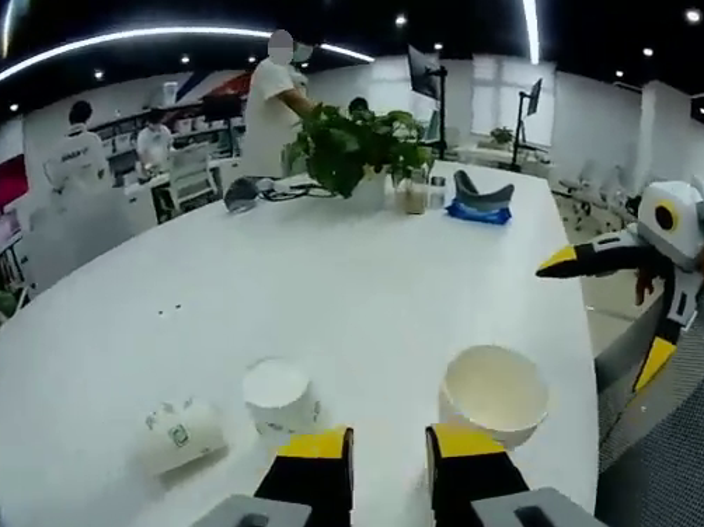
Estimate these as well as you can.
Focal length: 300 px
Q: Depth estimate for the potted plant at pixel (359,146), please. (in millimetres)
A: 685 mm
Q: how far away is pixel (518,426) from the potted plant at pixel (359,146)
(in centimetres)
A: 67.4 cm
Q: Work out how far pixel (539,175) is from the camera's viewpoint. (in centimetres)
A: 267.8 cm
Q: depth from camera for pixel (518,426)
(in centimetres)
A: 13.6 cm
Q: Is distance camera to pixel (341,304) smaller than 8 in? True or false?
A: false
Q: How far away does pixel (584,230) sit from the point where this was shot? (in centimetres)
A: 295.3 cm
